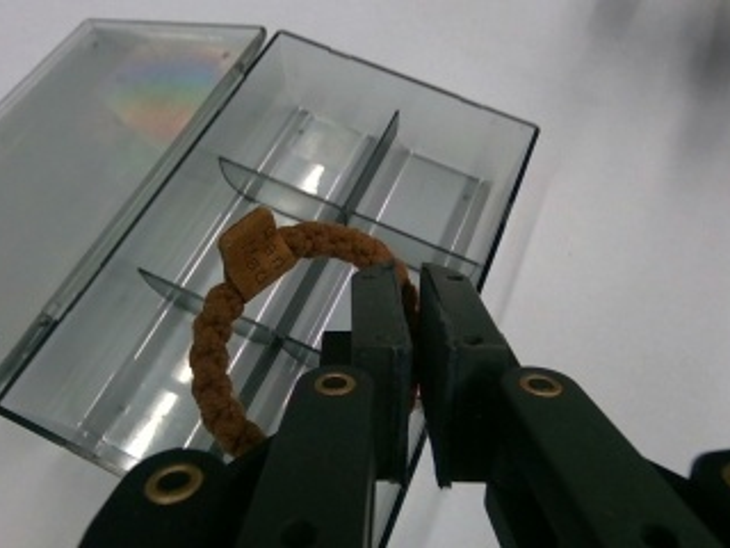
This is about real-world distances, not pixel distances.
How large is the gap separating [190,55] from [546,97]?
19.7 centimetres

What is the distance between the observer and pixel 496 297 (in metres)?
0.221

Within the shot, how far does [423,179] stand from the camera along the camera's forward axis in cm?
24.3

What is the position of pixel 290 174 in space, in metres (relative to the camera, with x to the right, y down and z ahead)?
(-0.036, -0.048, 0.240)

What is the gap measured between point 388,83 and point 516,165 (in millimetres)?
67

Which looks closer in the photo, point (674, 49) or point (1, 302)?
point (1, 302)

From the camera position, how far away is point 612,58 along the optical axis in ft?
0.953

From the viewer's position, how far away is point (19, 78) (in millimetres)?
255

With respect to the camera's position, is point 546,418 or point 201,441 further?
point 201,441

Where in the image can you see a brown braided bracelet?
(252, 254)

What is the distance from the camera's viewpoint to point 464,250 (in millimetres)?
229

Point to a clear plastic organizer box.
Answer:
[336, 195]

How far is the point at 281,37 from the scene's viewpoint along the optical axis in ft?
0.721

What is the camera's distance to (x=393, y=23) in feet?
0.952

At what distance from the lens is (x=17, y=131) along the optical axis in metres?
0.240

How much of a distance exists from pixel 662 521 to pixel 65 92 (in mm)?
297

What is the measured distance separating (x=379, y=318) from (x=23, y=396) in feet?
0.461

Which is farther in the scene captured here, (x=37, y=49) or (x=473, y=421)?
(x=37, y=49)

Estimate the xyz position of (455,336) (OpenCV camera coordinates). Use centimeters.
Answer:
(1.4, 1.0, 7.6)
